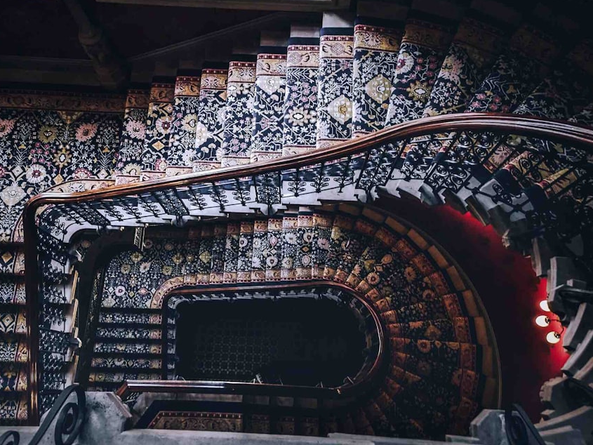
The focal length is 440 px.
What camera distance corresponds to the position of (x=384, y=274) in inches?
210

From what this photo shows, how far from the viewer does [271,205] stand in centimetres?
382

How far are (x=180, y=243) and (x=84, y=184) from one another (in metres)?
1.50

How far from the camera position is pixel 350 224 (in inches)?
212

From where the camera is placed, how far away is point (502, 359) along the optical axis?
4.33 metres

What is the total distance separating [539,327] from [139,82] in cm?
503

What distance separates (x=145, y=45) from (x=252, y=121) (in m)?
1.89

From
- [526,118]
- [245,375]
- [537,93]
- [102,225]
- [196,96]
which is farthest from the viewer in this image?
[245,375]

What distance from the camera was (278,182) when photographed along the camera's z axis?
3498 millimetres

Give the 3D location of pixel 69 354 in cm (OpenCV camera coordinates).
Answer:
(-213, 124, 401)

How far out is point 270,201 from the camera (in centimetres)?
377

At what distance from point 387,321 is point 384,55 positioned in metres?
2.99

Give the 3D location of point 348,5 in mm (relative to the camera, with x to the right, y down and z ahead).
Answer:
(496, -2098, 4380)

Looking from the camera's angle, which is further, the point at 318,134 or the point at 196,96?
the point at 196,96

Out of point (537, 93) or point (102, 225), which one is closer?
point (537, 93)

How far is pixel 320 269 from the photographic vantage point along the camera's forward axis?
5.54m

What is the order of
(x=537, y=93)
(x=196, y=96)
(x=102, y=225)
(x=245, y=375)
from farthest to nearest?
(x=245, y=375) → (x=196, y=96) → (x=102, y=225) → (x=537, y=93)

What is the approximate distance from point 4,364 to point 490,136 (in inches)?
184

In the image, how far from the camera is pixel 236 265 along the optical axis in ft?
18.0

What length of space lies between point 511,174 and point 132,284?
4769 millimetres

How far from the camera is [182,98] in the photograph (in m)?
5.00

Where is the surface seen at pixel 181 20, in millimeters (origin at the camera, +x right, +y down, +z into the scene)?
(-1270, -2217, 4884)

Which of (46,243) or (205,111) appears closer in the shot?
(46,243)
